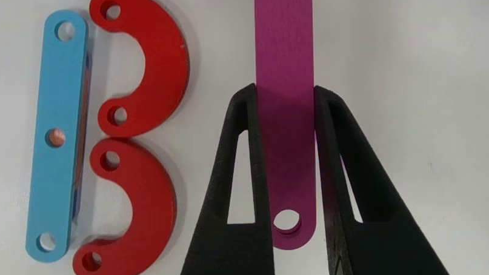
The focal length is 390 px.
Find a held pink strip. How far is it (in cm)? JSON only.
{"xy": [283, 22], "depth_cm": 12.3}
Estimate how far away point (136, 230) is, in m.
0.190
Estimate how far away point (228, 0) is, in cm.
19.6
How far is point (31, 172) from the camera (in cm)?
19.9
